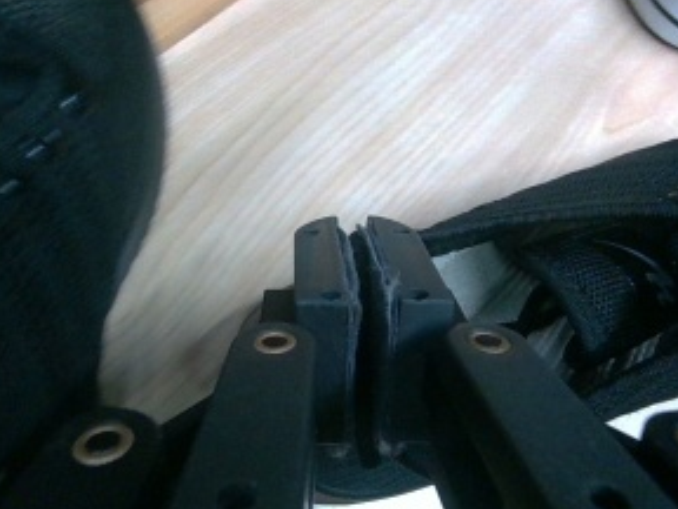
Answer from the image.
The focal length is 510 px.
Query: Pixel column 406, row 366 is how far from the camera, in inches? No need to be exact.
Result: 3 inches
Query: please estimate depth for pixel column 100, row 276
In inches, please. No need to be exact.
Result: 6 inches
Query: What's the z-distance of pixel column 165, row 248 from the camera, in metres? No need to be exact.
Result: 0.21 metres
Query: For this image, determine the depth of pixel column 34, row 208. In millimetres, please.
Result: 126 millimetres
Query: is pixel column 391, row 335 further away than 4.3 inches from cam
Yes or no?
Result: no
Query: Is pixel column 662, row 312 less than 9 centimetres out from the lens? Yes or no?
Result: no
